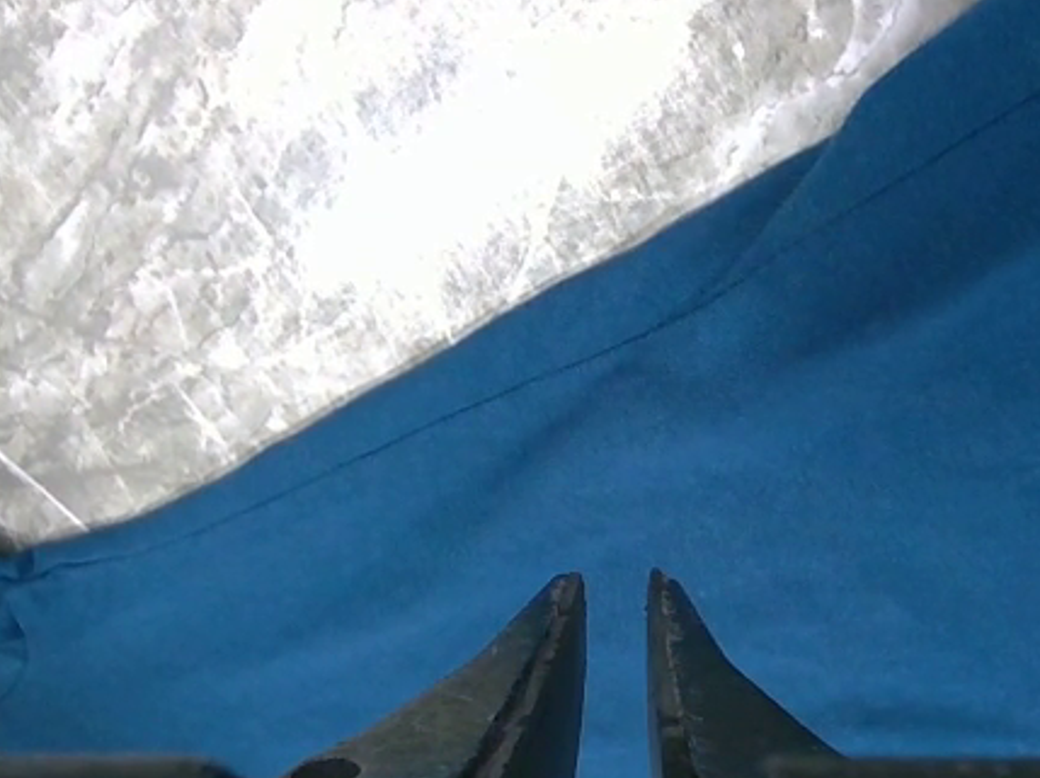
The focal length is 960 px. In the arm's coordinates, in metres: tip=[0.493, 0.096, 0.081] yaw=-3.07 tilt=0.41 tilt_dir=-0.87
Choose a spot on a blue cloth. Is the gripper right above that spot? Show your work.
Blue cloth: at (997, 418)
Going straight down, the gripper lands at: (698, 416)
Offset right in the picture ~ 0.059 m
Offset up in the picture ~ 0.007 m
Picture right, in the arm's axes = (cos(yaw), sin(yaw)) = (cos(-3.07), sin(-3.07)) = (-0.997, -0.072)
Picture up, in the arm's axes = (-sin(yaw), cos(yaw)) = (0.072, -0.997)
Move = offset right * picture right + offset up * picture up = 0.059 * (-0.997, -0.072) + 0.007 * (0.072, -0.997) = (-0.058, -0.011) m
New position = tip + move = (0.493, 0.096) + (-0.058, -0.011) = (0.435, 0.085) m
Length of the move = sqrt((-0.058)**2 + (-0.011)**2) = 0.059 m
Lined up (within 0.02 m)? 0.059 >= 0.02, so no
